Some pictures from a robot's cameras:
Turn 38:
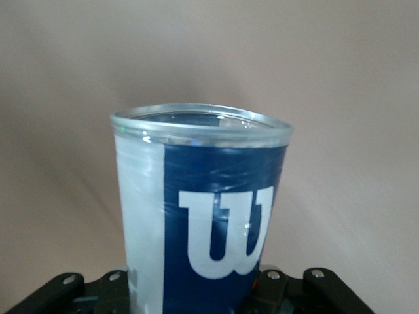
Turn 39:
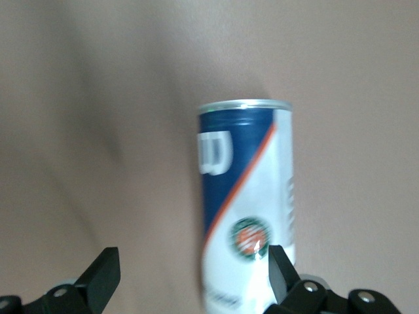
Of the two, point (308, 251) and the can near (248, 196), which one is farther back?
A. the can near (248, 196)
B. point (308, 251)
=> B.
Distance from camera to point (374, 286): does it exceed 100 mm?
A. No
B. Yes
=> B.
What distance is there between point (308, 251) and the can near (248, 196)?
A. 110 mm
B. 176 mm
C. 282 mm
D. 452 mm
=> A.
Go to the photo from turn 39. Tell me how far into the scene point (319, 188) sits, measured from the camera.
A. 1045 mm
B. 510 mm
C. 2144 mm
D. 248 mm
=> D.
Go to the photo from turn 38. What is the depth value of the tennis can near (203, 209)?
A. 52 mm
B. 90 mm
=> B.
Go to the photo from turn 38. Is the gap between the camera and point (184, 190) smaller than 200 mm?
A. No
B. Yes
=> B.
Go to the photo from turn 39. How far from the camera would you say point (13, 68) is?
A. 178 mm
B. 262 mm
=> B.
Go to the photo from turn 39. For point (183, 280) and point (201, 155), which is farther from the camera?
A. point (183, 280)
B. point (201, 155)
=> A.
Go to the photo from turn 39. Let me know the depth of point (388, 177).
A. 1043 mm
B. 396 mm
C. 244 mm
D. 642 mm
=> C.
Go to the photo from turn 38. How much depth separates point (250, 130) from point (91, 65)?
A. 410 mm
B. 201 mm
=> B.
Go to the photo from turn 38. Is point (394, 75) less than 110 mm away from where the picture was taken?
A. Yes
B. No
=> B.
